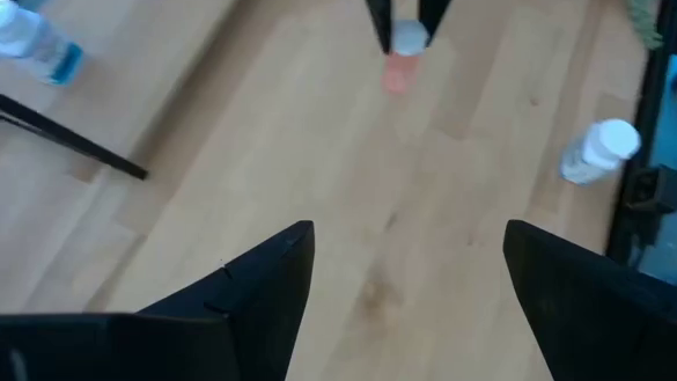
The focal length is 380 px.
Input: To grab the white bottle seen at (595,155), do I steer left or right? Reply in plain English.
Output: Compared with the jaws, the white bottle seen at (595,155) is off to the right.
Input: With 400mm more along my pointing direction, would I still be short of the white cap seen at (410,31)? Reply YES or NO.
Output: NO
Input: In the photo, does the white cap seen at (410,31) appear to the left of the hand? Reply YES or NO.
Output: NO
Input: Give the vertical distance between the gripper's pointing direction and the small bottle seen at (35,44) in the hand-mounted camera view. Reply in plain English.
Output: From the hand camera's perspective, the small bottle seen at (35,44) is offset from the gripper centerline by 53mm up.
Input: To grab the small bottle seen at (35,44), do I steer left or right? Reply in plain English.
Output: From the hand's current position, the small bottle seen at (35,44) is to the left.
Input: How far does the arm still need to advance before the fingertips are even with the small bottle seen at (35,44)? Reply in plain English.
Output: Moving straight along its axis, the tool tip reaches the level of the small bottle seen at (35,44) after 286mm.
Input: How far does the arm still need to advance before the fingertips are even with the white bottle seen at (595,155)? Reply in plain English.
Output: Looking down the gripper's axis, the fingertips are behind the white bottle seen at (595,155) by 278mm.
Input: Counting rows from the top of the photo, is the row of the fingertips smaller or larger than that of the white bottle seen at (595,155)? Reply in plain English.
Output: The row number is larger for the fingertips.
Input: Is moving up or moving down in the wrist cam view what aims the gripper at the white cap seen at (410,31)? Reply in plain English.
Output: In image space, the end effector points at the white cap seen at (410,31) after moving up.
